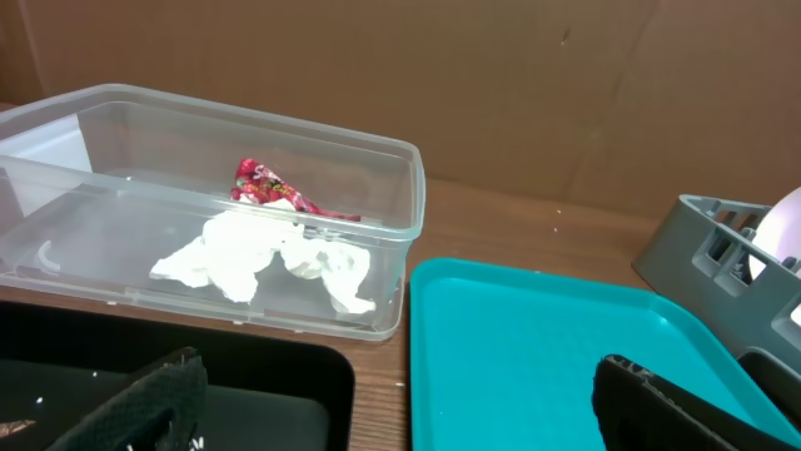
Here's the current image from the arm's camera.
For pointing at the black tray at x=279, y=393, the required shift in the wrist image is down.
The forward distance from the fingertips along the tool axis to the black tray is 12 cm.
